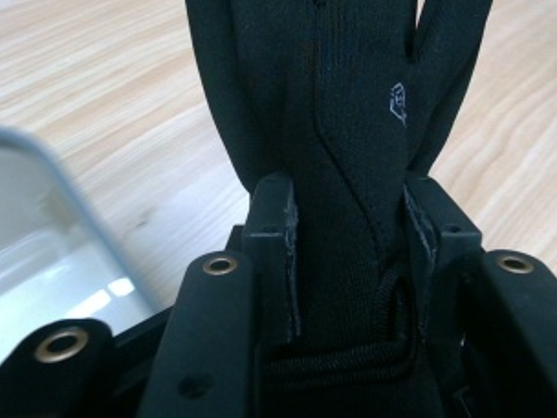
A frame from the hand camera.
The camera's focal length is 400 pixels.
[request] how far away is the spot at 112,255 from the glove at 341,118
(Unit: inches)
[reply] 7.7
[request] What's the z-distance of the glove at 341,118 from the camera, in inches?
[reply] 3.8
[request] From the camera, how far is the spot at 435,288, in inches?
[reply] 3.2
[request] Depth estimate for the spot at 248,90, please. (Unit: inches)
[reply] 4.4
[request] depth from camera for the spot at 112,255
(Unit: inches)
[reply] 9.8
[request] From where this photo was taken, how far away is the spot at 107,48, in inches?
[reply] 12.7
